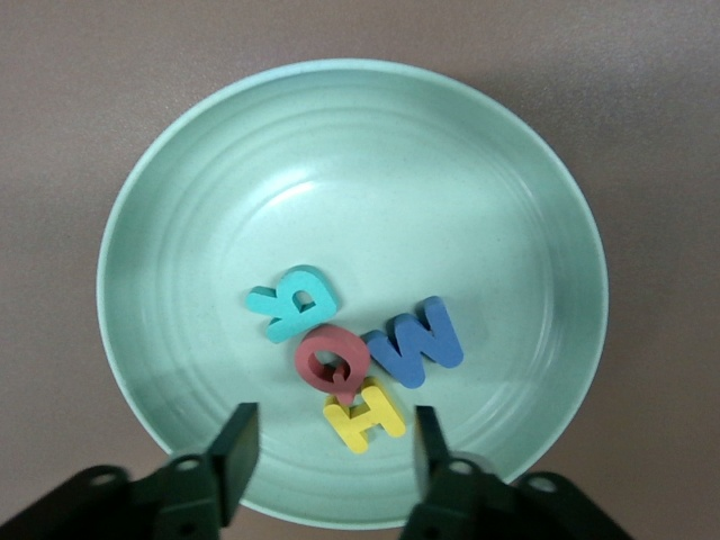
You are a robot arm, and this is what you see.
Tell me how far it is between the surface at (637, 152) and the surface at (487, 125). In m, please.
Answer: About 0.070 m apart.
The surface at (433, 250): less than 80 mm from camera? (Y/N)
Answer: N
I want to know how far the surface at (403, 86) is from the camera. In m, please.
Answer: Maybe 0.148 m.
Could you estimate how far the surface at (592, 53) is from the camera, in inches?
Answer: Depth: 6.4 in.
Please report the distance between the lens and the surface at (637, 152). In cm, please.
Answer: Roughly 17.4 cm from the viewpoint.
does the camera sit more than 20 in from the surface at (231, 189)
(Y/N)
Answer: N
